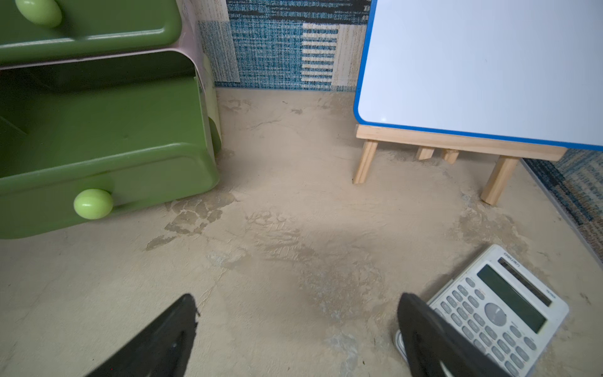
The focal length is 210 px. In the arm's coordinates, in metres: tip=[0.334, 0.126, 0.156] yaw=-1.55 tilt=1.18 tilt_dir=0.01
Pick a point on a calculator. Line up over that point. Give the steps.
Calculator: at (509, 303)
Where the gripper would land: (297, 348)
Offset right in the picture ≈ 0.215 m
Offset up in the picture ≈ 0.035 m
Picture right, in the arm's axes = (cos(yaw), sin(yaw)) = (cos(-1.55), sin(-1.55)) = (0.021, -1.000)
Picture up, in the arm's axes = (-sin(yaw), cos(yaw)) = (1.000, 0.021)
Move = offset right × picture right + offset up × picture up = 0.215 × (0.021, -1.000) + 0.035 × (1.000, 0.021) = (0.040, -0.214) m
Goal = tip + move = (0.334, 0.126) + (0.040, -0.214) = (0.374, -0.088) m
Distance to move = √(0.040² + (-0.214)²) = 0.218 m
Lined up already (within 0.02 m)? 0.218 ≥ 0.02, so no
